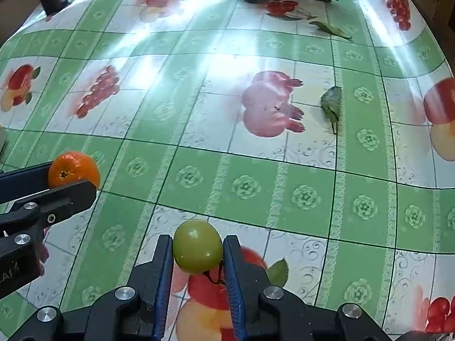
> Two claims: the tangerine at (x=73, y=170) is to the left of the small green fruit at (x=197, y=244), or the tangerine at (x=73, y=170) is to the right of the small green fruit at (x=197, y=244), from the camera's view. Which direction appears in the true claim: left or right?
left
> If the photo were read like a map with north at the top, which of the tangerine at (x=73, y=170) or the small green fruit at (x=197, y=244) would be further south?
the small green fruit
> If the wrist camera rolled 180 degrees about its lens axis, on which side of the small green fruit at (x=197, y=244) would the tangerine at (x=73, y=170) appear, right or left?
right
